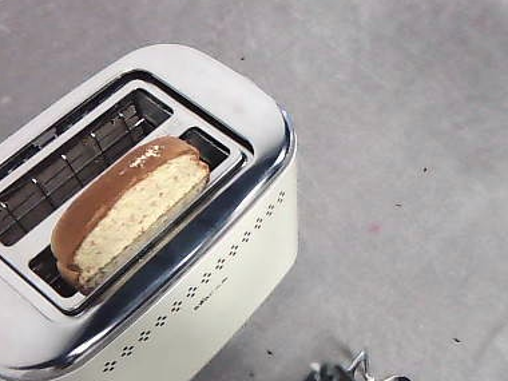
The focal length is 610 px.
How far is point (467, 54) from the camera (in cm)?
70.0
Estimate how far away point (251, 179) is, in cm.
40.0
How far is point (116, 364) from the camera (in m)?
0.377
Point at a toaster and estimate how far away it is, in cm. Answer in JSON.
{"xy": [102, 356], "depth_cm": 35.8}
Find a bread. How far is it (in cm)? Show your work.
Pixel: (141, 193)
Opposite edges: (57, 269), (191, 146)
Size in the image = √((191 − 57)² + (269 − 146)²) = 182 px
Real size ≈ 10.9 cm
Distance = focal length × real size / size in the image = 610 × 10.9 / 182 = 36.5 cm
